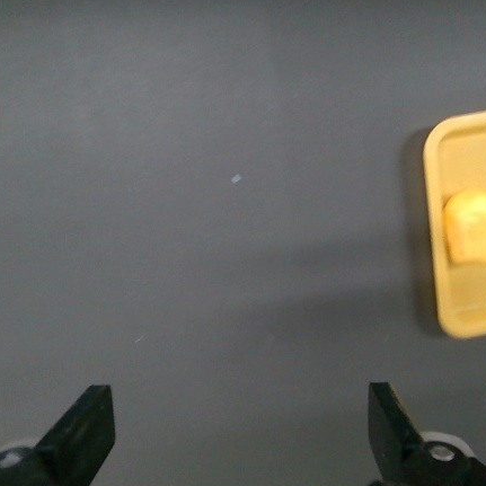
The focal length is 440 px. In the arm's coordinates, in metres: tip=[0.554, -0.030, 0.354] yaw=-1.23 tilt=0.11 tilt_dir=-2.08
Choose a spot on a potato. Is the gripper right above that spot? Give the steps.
Potato: pixel (473, 228)
Where the gripper would land: (238, 249)
Gap right in the picture ≈ 0.259 m
Gap up in the picture ≈ 0.022 m
Picture right, in the arm's axes = (cos(yaw), sin(yaw)) = (cos(-1.23), sin(-1.23)) = (0.334, -0.942)
Picture up, in the arm's axes = (-sin(yaw), cos(yaw)) = (0.942, 0.334)
Move = gap right · picture right + gap up · picture up = 0.259 · (0.334, -0.942) + 0.022 · (0.942, 0.334) = (0.107, -0.237) m
Target = tip + move = (0.554, -0.030) + (0.107, -0.237) = (0.661, -0.267) m
Length of the move = √(0.107² + (-0.237)²) = 0.260 m
Lined up (within 0.02 m)? 0.260 ≥ 0.02, so no
